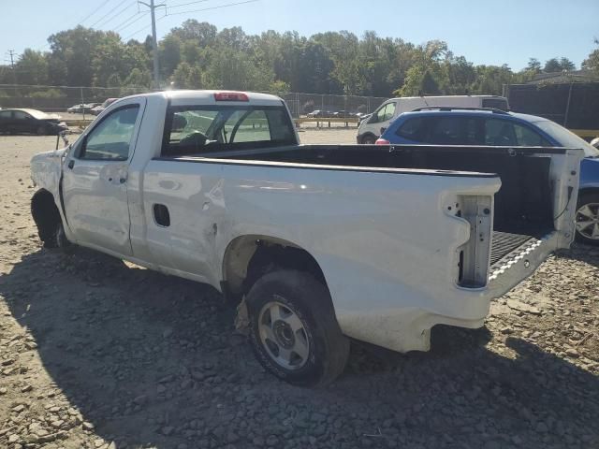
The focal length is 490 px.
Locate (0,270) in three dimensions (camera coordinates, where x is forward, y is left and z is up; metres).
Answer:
(5.36, 3.25, -0.50)

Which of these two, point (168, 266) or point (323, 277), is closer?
point (323, 277)

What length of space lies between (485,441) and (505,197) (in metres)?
1.98

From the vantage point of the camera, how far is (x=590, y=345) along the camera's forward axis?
12.3ft

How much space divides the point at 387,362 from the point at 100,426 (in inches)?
74.6

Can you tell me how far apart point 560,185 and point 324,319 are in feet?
6.44

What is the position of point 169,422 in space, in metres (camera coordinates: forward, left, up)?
(2.90, 0.76, -1.17)

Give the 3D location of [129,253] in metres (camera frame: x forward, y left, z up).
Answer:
(4.34, 1.50, -0.25)

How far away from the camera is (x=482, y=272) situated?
2.44 metres

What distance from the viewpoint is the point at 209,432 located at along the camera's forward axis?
281 centimetres

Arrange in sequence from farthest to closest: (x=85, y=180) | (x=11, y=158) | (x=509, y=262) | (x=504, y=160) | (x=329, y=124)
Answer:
(x=329, y=124) → (x=11, y=158) → (x=85, y=180) → (x=504, y=160) → (x=509, y=262)

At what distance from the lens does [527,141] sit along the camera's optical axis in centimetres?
685

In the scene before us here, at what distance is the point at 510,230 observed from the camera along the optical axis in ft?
12.2

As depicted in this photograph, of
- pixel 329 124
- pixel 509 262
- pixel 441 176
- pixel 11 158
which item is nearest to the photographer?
pixel 441 176

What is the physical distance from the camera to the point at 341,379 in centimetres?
327

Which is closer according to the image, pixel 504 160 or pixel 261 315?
pixel 261 315

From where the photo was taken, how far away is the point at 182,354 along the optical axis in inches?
144

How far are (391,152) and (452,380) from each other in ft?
7.05

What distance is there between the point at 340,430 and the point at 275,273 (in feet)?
3.29

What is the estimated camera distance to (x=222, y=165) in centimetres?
332

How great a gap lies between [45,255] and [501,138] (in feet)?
20.7

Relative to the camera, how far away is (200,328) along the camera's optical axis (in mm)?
4059

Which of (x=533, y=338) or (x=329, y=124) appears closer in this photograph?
(x=533, y=338)
